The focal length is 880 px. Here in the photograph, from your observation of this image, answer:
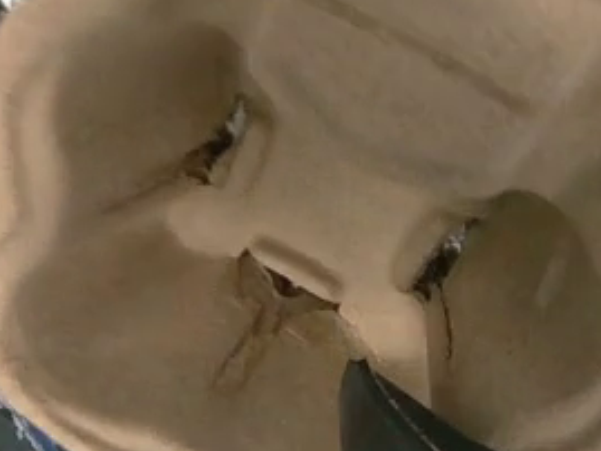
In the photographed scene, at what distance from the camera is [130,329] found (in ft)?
0.52

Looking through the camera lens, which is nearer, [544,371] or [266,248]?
[544,371]

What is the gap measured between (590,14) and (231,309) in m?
0.10

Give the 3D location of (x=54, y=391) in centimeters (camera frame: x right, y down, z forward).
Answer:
(-4.3, 2.9, 14.9)

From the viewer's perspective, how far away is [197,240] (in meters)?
0.16

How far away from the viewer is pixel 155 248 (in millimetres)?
158

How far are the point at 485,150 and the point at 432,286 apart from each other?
0.07m

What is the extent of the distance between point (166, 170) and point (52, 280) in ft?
0.09

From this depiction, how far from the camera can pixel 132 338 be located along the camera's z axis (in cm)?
15.7

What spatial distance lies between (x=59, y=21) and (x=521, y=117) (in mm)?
56

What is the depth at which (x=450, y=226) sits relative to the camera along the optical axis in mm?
155

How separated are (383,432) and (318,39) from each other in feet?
0.18

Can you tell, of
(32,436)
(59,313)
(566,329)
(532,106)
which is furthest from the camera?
(32,436)

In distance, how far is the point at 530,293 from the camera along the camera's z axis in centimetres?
13.6

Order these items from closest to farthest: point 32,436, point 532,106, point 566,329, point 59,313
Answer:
point 532,106
point 566,329
point 59,313
point 32,436

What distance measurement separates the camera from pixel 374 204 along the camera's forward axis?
0.507ft

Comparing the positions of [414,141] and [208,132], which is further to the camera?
[208,132]

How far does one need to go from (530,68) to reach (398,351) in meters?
0.09

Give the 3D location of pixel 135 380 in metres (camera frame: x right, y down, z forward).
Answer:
(-0.030, 0.028, 0.156)

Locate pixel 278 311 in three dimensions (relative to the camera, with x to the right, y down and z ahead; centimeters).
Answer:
(-0.5, 1.7, 17.4)

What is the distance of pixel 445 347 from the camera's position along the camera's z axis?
15.9cm

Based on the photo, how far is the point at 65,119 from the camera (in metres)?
0.12

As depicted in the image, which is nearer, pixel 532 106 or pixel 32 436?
pixel 532 106
